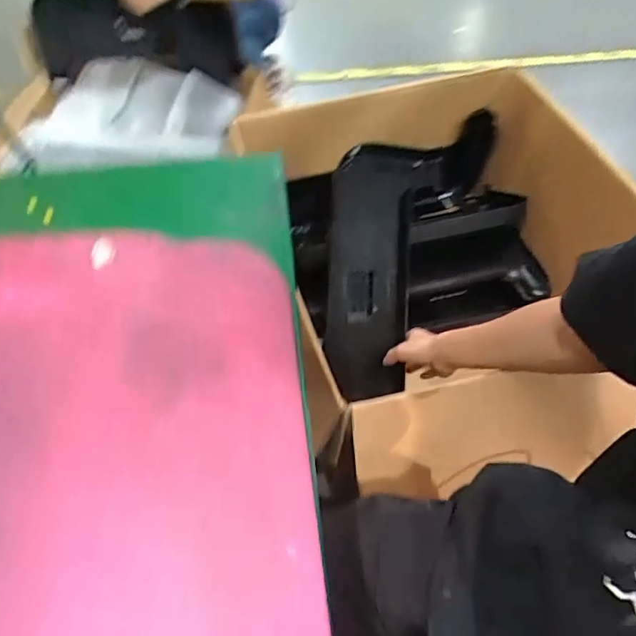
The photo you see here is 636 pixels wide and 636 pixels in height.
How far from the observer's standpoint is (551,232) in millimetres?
941

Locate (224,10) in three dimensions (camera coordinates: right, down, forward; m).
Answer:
(-0.250, -0.788, 1.350)

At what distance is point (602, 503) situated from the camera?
371 millimetres

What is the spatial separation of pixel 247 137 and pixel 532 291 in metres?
0.571

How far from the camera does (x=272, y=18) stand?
1458 millimetres

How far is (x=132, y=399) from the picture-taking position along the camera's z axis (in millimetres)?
301

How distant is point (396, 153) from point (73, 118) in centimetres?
86.8

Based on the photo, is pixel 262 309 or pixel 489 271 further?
pixel 489 271

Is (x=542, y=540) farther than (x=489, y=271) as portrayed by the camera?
No

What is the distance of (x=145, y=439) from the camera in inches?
11.68

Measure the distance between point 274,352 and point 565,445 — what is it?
1.632 ft

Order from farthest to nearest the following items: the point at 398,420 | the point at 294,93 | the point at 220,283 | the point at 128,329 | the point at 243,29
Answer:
the point at 294,93 > the point at 243,29 > the point at 398,420 > the point at 220,283 > the point at 128,329

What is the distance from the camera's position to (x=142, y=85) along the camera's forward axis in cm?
123.5

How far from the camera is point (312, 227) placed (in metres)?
1.053

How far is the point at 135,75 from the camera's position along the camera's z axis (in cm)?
123.2

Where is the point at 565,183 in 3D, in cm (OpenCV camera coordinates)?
(41.4, -22.2, 91.1)

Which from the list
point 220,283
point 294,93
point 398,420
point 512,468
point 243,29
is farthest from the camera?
point 294,93

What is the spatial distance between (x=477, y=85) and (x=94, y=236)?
0.818 meters

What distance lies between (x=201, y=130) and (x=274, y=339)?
112.5 cm

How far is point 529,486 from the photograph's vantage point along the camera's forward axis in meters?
0.441

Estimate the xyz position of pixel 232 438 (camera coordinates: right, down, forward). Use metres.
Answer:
(-0.054, 0.077, 0.303)

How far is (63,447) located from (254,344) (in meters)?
0.137

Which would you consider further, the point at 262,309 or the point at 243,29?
the point at 243,29
